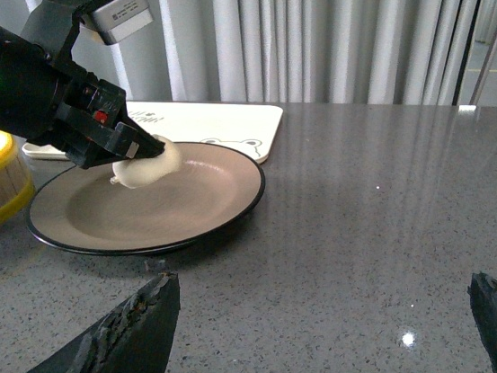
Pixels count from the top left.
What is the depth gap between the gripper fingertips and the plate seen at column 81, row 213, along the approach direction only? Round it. 22 centimeters.
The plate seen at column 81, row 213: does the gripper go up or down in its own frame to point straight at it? Down.
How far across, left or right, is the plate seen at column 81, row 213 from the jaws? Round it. 21 centimeters left.
